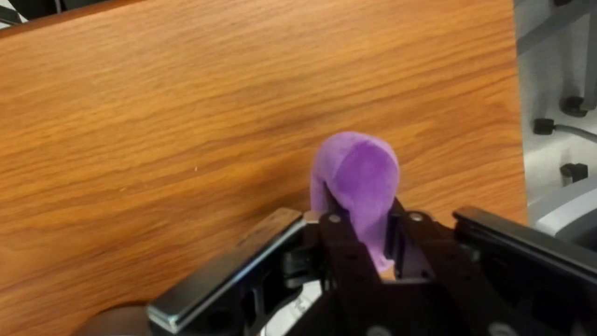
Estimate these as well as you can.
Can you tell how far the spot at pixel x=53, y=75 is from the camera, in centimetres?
Approx. 19.6 cm.
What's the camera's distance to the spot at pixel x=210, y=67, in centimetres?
Approx. 21.0 cm.
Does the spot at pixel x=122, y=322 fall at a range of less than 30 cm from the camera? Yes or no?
Yes.
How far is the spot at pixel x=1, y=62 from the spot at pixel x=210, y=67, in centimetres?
Approx. 11.2 cm.
